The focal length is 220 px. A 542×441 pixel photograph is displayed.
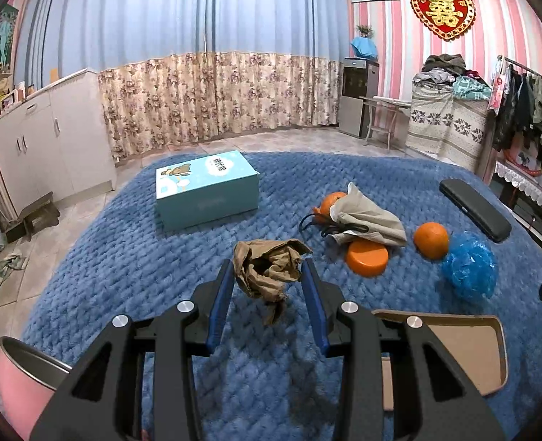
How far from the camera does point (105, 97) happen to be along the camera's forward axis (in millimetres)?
1353

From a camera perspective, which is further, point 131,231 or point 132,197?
point 132,197

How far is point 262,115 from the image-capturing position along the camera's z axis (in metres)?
2.381

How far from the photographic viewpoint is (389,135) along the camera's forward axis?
7.164 feet

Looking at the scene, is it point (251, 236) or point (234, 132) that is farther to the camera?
point (234, 132)

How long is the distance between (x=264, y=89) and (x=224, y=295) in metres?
2.586

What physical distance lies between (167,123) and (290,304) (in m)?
2.237

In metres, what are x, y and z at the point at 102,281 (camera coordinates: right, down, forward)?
(-0.156, 0.059, 0.158)

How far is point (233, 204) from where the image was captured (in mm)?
241

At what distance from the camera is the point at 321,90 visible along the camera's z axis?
2.464 metres

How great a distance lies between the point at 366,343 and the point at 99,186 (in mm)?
1848

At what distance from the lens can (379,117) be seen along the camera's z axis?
7.318ft

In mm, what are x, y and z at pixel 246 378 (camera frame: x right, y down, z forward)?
(-15, 100, 114)

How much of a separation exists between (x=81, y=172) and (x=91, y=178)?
0.097 metres

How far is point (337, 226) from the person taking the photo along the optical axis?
0.198m

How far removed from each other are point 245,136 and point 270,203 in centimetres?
232.2

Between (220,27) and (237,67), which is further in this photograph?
(237,67)

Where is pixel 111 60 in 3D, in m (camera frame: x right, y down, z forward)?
(-1.434, -1.414, 1.200)

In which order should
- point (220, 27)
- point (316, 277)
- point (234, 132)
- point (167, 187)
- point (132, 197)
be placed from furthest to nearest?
point (234, 132), point (220, 27), point (132, 197), point (167, 187), point (316, 277)

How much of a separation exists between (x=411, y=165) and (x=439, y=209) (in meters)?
0.132

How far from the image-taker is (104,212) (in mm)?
247

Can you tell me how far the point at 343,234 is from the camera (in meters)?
0.192

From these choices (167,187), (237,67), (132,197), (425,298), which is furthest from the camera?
(237,67)
